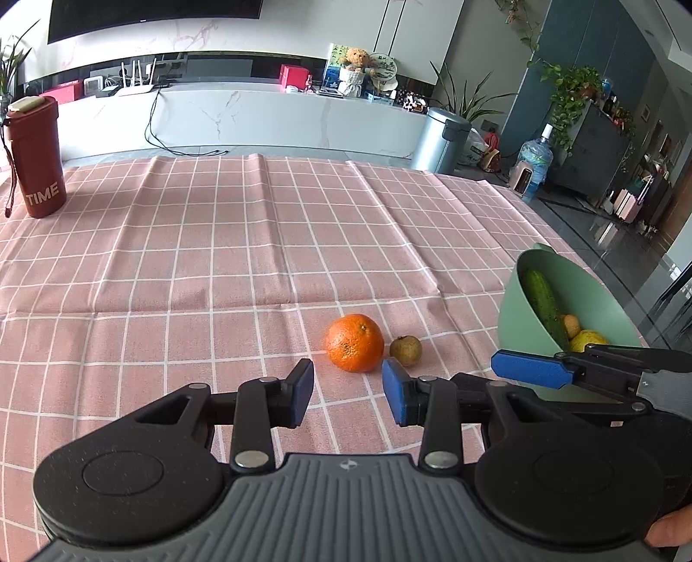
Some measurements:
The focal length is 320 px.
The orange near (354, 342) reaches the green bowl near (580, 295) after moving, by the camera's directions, 11.4 inches to the right, 1.2 inches up and 3.8 inches forward.
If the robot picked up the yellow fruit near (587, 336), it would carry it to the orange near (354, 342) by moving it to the left in the frame.
